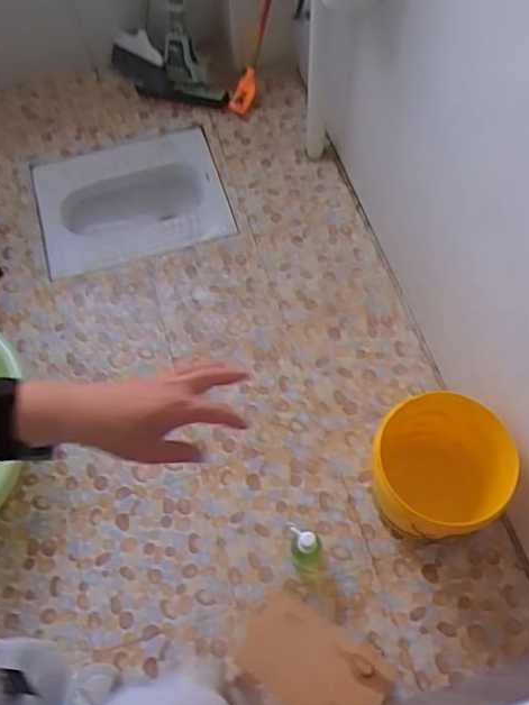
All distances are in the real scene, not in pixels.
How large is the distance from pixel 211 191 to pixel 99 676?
1179mm

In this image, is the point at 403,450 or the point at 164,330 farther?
the point at 164,330

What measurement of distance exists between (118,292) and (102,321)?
8.8 centimetres

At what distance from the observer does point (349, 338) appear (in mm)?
1523

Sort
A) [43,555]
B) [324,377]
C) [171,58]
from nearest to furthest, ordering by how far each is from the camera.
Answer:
[43,555] → [324,377] → [171,58]

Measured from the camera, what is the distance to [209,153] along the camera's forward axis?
5.649ft

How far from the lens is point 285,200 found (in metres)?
1.686

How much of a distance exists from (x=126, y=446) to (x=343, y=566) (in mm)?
923

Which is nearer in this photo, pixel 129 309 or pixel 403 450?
pixel 403 450

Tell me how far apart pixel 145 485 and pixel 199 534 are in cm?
16.4

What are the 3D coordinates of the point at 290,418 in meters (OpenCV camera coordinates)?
(0.060, 0.153, 1.453)

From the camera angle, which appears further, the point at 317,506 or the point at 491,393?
the point at 491,393

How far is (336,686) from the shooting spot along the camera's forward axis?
1.019 meters

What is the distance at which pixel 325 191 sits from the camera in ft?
5.487

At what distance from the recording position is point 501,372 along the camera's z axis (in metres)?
1.596

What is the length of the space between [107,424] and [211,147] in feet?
4.485

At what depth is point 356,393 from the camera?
1467 mm

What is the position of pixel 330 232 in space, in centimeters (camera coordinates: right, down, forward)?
(17.5, -31.6, 164.9)

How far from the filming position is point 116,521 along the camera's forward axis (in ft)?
4.443

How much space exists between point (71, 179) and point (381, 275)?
2.935 feet

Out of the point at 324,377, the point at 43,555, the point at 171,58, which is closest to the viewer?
the point at 43,555

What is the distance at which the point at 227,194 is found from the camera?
1690 millimetres

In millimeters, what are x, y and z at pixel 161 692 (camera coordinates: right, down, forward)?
(-126, 414, 760)
